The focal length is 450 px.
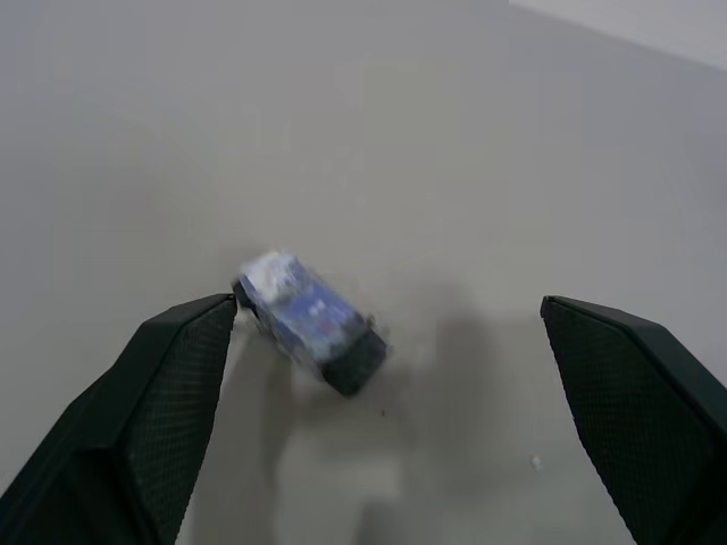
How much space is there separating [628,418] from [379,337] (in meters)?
0.052

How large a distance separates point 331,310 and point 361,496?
41 mm

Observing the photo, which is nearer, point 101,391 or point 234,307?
point 101,391

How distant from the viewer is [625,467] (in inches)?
2.81

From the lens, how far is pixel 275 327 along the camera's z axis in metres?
0.102

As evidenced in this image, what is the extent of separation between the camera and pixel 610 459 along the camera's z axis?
7.5 cm

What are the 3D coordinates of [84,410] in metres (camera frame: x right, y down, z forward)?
(-0.038, 0.019, 0.060)

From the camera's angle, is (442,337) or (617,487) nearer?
(617,487)

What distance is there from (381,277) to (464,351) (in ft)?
0.097

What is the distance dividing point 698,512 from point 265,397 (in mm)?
82

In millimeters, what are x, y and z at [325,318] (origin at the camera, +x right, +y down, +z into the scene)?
(-8, 10, 100)

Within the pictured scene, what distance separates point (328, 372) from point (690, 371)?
2.53 inches

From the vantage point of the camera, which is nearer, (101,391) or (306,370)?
(101,391)

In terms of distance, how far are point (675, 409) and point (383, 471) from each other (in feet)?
0.197

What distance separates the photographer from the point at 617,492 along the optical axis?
0.240ft

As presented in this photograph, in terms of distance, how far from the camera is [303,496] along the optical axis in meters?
0.095

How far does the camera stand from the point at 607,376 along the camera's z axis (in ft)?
0.252

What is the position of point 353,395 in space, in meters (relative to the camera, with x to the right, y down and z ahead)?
(-0.002, 0.028, 0.103)

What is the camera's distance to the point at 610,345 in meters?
0.077

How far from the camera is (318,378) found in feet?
0.345

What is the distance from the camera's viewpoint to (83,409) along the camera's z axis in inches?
2.37
